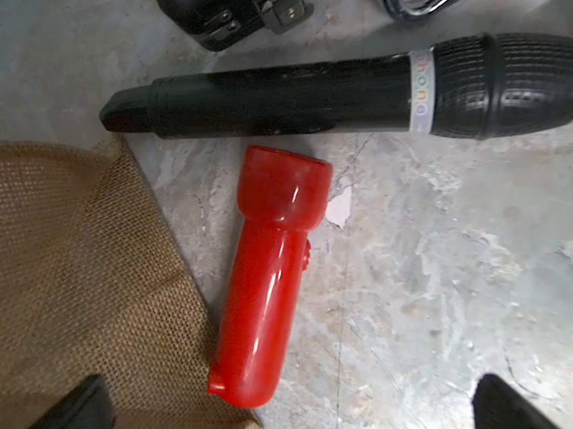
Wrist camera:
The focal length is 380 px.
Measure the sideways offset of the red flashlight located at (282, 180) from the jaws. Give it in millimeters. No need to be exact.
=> left by 3 mm
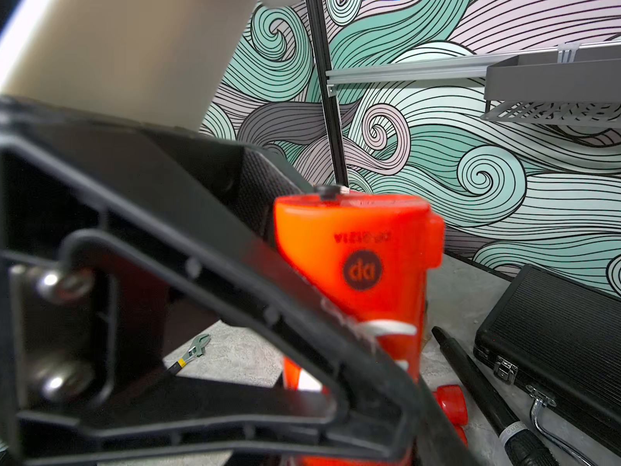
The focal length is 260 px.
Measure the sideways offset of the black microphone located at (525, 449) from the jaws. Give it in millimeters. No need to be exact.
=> right by 209 mm
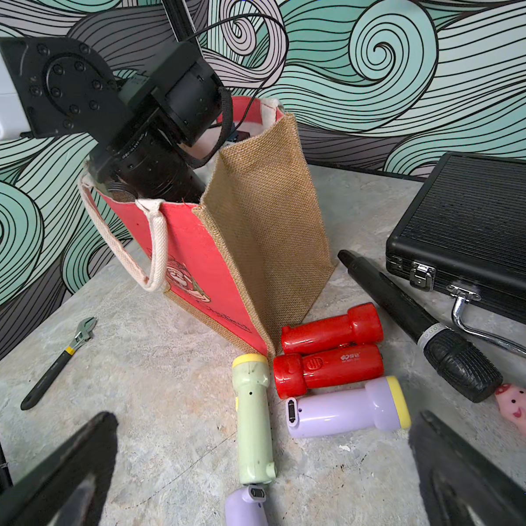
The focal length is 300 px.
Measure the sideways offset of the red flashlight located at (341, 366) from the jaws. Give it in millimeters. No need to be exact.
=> right by 94 mm
